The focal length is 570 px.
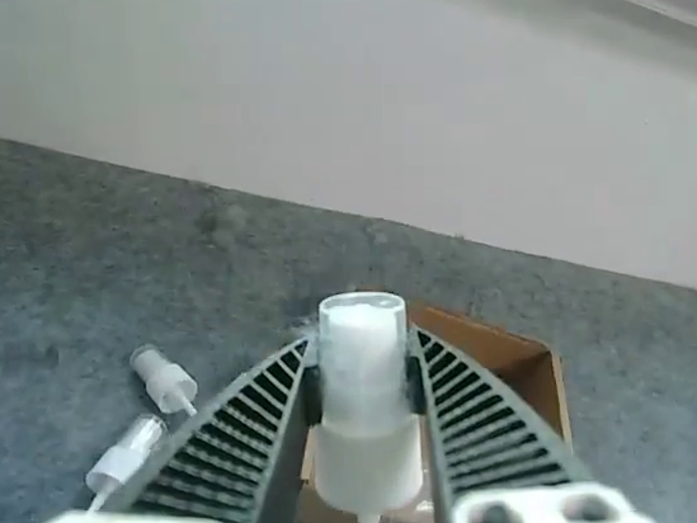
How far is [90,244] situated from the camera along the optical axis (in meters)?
0.534

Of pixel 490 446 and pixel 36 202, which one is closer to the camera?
pixel 490 446

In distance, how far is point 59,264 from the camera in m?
0.504

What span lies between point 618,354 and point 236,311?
41.2 cm

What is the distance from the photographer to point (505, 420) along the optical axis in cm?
10.0

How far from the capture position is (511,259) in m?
0.708

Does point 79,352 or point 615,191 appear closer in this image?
point 79,352

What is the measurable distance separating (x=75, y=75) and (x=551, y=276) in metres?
0.566

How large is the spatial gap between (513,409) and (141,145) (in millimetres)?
568

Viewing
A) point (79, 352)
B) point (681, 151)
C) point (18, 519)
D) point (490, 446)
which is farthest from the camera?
point (681, 151)

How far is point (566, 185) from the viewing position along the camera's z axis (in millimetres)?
611

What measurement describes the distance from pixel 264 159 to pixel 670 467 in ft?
1.591

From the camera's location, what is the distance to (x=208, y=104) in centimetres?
56.4

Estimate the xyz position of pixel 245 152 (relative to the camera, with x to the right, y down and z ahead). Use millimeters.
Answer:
(-107, -113, 598)

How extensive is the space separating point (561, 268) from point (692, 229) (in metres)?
0.150

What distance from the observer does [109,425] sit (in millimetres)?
398

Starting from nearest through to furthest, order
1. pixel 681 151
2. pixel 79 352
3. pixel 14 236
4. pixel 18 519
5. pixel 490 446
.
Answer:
pixel 490 446, pixel 18 519, pixel 79 352, pixel 14 236, pixel 681 151

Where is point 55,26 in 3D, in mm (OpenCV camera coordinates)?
(-261, -210, 519)

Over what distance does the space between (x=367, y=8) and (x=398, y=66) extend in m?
0.059

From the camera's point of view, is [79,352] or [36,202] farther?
[36,202]

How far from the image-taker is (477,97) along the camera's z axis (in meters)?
0.549

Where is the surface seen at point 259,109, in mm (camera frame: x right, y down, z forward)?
(-87, -149, 566)

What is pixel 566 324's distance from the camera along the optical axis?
25.01 inches
